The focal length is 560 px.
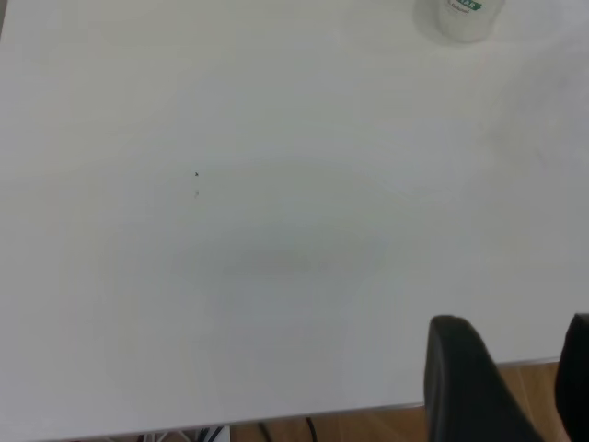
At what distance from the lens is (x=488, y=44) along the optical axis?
61.7 cm

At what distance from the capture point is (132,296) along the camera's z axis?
0.503 meters

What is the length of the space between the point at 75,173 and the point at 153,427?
0.260 meters

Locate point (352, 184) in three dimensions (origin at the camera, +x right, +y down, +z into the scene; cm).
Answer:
(5.0, -4.2, 54.7)

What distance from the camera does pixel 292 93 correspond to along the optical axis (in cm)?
59.7

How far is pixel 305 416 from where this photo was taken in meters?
0.458

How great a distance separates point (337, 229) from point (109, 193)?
0.224m

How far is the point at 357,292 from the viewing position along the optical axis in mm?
499

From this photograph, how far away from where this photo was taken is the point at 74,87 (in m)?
0.607

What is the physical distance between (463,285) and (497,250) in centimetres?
4.8

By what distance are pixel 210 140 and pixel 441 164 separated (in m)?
0.232

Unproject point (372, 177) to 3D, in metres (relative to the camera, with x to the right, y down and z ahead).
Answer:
(0.070, -0.049, 0.549)

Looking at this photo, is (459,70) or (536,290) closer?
(536,290)

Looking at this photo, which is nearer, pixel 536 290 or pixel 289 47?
pixel 536 290

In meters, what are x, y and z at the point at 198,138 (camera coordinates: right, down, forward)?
(-0.104, -0.091, 0.575)

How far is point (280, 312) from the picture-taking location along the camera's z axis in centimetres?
49.3

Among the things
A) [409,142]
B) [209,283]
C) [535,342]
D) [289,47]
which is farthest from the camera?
[289,47]

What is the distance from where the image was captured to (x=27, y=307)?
50.2 centimetres

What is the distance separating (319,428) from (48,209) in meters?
0.325

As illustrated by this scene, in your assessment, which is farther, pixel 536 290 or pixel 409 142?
pixel 409 142

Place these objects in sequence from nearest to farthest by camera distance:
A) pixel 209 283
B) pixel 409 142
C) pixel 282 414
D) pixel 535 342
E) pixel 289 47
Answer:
pixel 535 342 → pixel 282 414 → pixel 209 283 → pixel 409 142 → pixel 289 47

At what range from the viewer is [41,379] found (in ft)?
1.555

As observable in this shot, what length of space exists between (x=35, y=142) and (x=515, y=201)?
1.566ft
